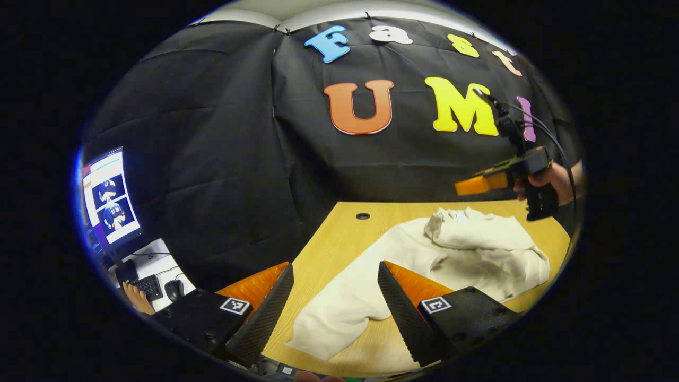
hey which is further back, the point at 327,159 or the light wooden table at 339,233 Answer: the point at 327,159
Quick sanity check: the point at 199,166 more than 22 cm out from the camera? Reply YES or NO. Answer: YES
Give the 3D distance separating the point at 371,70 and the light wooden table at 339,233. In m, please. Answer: 0.785 m
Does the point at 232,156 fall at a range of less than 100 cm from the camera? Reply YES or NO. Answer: YES
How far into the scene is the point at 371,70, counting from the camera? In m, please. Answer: 0.557 m
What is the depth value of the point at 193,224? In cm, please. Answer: 49.8 cm
